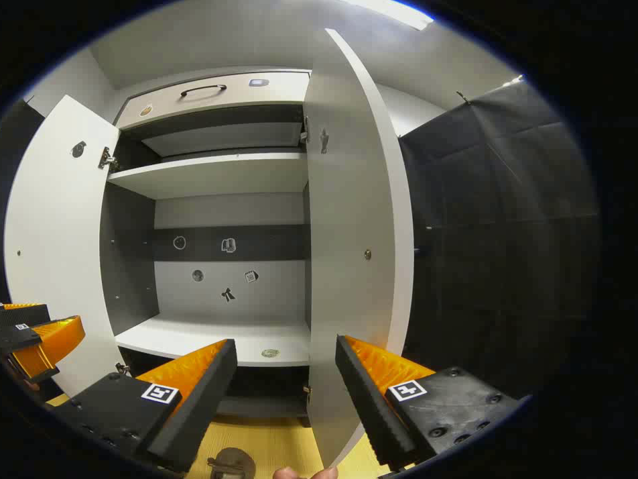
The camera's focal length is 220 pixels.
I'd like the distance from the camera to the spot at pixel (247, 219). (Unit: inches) about 25 inches
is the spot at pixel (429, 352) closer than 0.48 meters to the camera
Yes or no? no
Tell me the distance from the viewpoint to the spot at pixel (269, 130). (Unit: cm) about 52 centimeters
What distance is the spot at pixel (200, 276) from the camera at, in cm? about 60 centimeters
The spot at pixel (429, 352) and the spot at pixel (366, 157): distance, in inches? about 44 inches
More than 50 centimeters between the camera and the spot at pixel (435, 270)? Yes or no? yes
